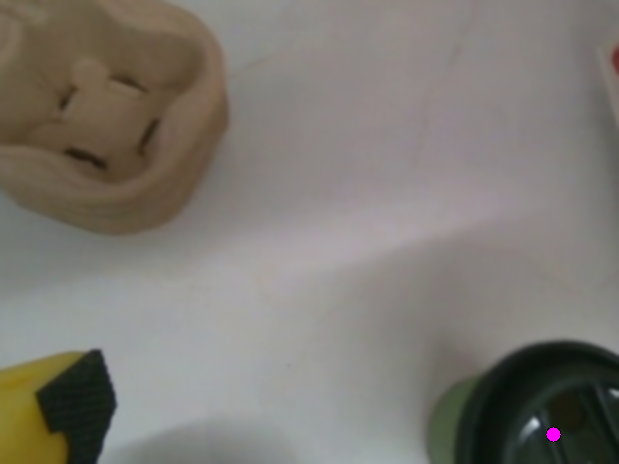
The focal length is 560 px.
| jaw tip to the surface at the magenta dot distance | 13.0 centimeters |
